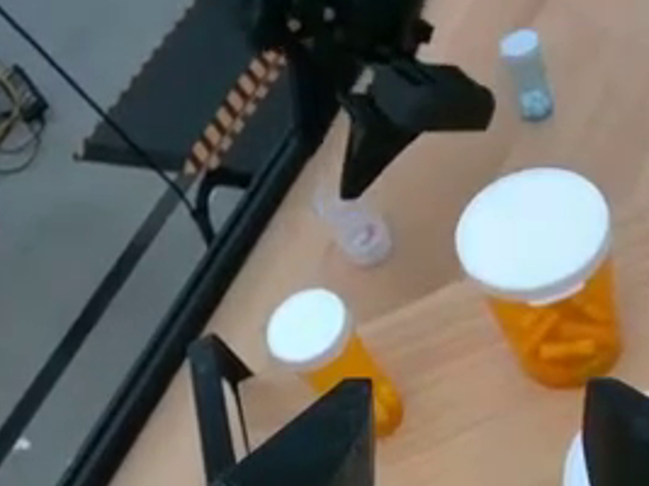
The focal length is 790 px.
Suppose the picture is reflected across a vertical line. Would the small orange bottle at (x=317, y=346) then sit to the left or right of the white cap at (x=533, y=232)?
right
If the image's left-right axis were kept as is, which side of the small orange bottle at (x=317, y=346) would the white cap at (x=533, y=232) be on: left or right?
right
